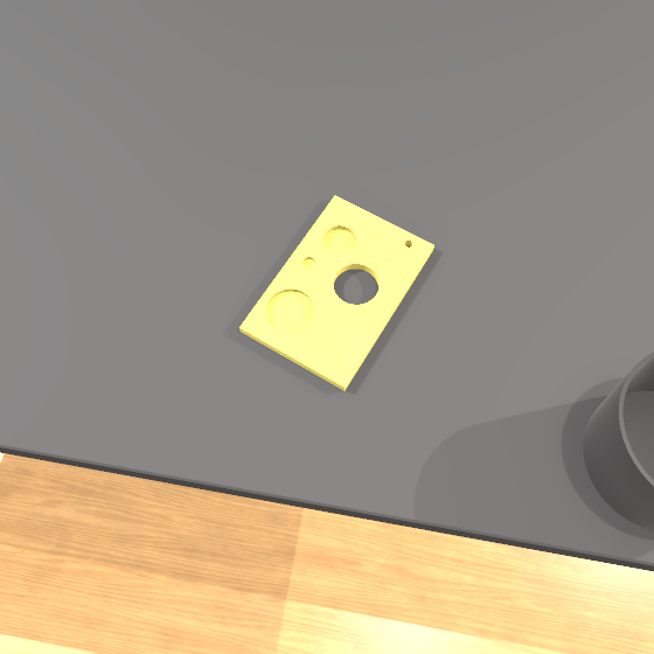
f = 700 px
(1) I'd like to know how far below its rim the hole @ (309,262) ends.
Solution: around 0.2 inches
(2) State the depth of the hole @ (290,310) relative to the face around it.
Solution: around 0.2 inches
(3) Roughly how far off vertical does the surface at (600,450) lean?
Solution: around 3 deg
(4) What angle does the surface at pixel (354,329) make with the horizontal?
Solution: around 0 deg
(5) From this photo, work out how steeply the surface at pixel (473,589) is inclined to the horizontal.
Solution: around 0 deg
